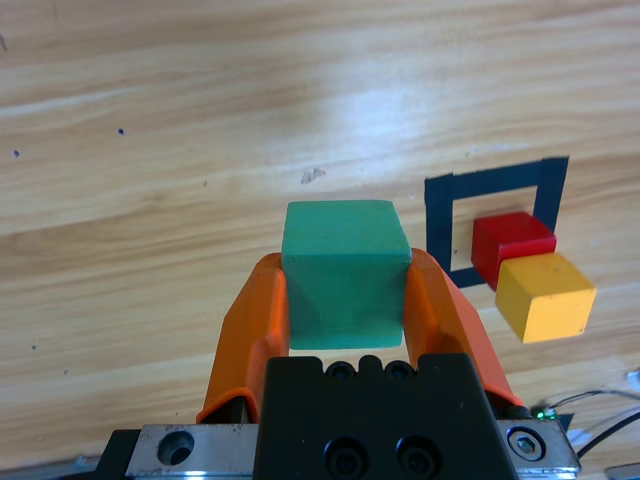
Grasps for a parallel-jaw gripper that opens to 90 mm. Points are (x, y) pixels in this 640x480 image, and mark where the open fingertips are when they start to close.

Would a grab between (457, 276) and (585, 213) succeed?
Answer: No

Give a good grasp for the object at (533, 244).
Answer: [[478, 321], [583, 240]]

